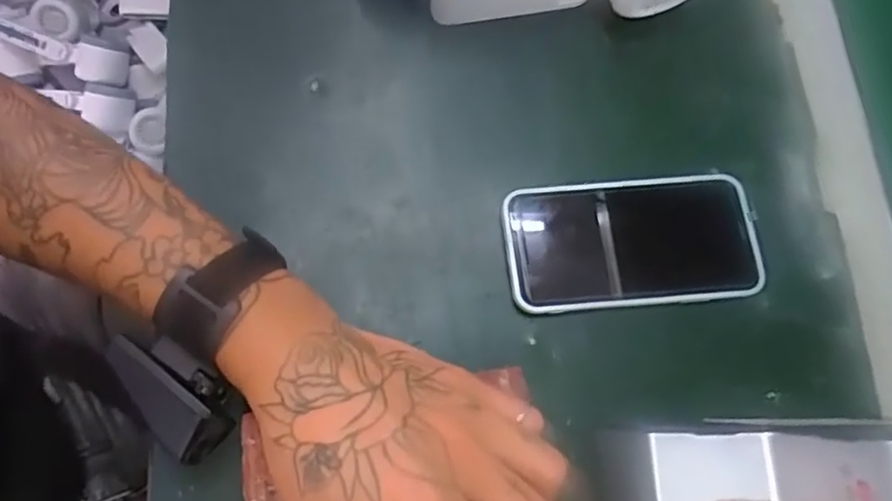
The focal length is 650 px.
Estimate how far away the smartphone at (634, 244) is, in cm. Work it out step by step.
Opposite edges: (505, 254), (755, 233)
Real size across the view ≈ 14.8 cm
Size in pixels = √((755 - 505)² + (254 - 233)²) = 251 px
Distance from the camera = focal length · real size / size in pixels = 650 · 14.8 / 251 = 38.3 cm
